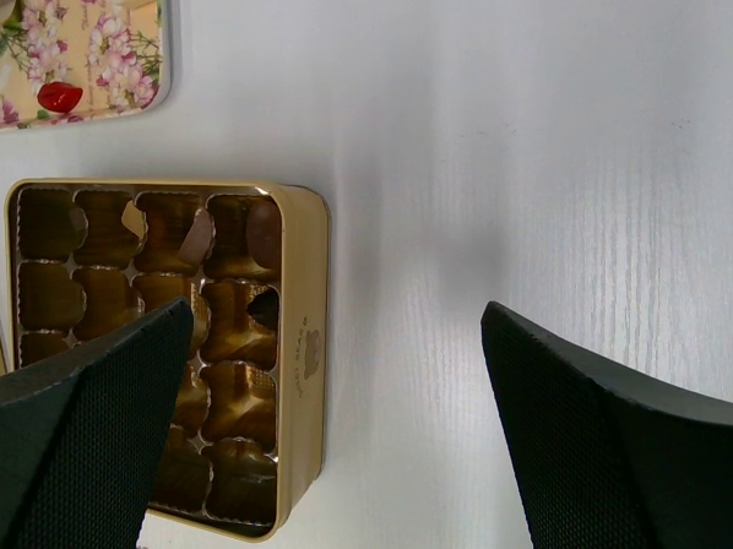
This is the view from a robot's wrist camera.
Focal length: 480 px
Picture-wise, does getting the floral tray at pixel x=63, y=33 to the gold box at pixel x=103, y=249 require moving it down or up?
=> down
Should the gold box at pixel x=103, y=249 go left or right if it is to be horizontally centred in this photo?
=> right
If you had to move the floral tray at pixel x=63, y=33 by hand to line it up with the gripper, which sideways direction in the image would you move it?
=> right
